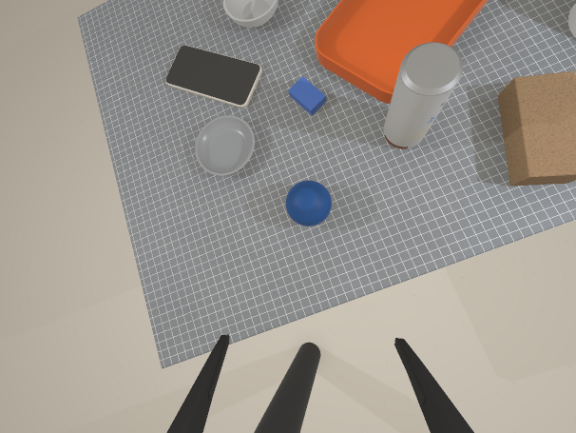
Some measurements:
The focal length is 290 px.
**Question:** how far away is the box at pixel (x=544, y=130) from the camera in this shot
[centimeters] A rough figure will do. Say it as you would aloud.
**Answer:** Thirty-two centimetres

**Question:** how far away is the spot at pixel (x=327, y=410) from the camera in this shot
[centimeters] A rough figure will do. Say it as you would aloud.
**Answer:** One hundred fifteen centimetres

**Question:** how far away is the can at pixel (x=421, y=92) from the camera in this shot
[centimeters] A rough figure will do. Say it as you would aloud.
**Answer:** Twenty-six centimetres

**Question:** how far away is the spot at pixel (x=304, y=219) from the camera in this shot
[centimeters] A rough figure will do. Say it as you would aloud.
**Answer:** Thirty-five centimetres

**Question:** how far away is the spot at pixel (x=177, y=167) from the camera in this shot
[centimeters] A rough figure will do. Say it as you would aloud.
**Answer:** Forty-five centimetres

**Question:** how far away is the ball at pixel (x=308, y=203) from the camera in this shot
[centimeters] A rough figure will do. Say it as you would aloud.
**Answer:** Thirty-four centimetres

